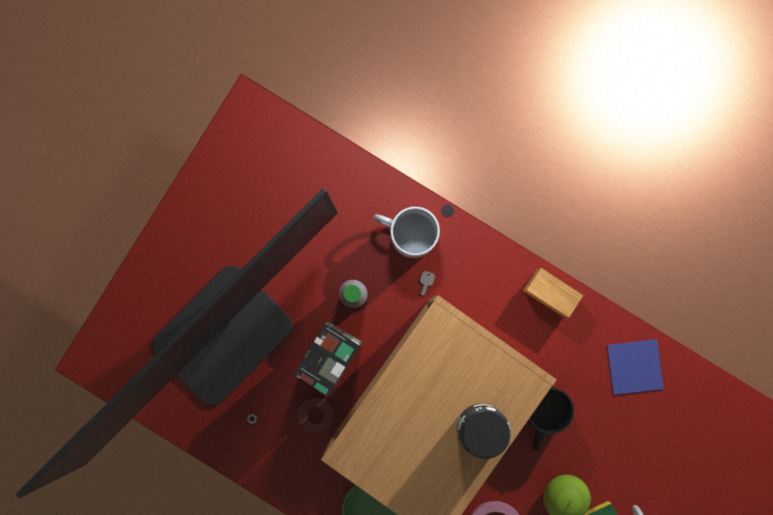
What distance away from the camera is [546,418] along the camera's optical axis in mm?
2176

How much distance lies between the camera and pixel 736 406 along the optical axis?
218.1cm

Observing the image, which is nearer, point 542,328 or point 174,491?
point 542,328

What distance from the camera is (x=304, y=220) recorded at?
1742 mm

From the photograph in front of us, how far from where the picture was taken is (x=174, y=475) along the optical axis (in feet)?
9.170

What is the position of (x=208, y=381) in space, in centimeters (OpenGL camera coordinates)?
(-32.1, -22.4, -217.4)

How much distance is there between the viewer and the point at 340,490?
2.174m

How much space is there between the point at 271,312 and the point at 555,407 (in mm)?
544

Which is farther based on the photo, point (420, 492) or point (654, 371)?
point (654, 371)

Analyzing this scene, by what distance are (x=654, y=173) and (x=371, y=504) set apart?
3.714ft

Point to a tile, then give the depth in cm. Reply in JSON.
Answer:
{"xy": [634, 367], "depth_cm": 218.1}

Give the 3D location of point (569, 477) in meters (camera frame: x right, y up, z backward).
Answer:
(0.324, -0.390, -2.124)

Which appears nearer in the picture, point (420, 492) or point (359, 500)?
point (420, 492)

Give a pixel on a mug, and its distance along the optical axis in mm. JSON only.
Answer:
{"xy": [551, 415], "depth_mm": 2176}

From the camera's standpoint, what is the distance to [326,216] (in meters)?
1.940

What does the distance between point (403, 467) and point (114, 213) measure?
124.7 cm

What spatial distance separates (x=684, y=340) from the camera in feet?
9.216

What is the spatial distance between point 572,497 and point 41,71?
1609 millimetres

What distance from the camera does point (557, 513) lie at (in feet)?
6.916
